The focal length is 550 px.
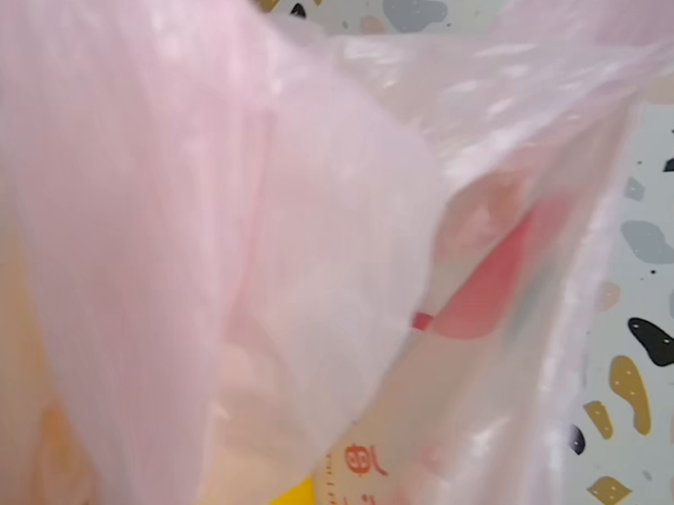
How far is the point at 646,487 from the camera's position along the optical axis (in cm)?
59.8

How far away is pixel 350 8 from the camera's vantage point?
2.115ft

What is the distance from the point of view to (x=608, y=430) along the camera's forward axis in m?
0.604

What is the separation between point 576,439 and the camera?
2.009 feet

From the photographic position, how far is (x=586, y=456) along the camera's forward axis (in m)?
0.611

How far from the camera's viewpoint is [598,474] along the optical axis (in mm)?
609
